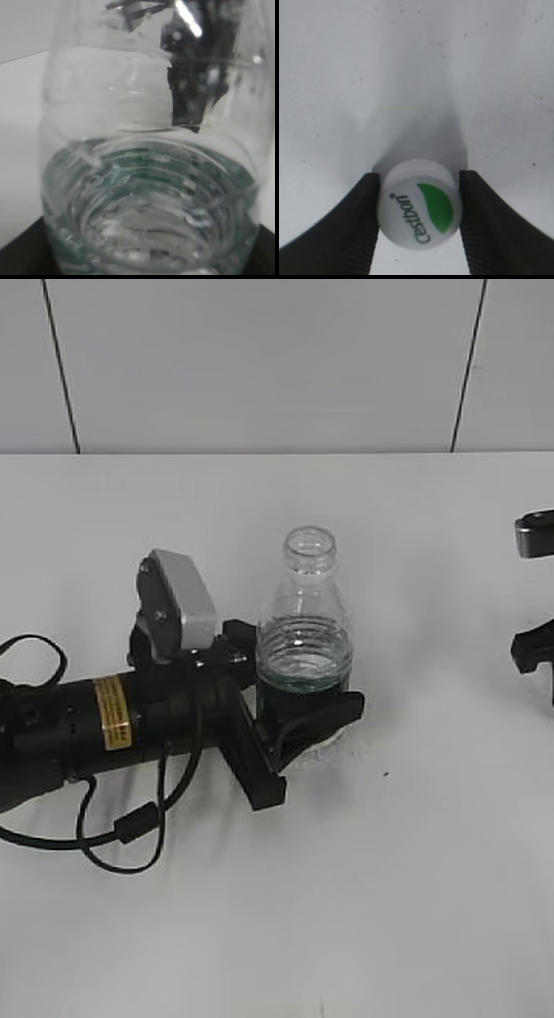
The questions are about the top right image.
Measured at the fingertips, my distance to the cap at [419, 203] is 1.7 centimetres.
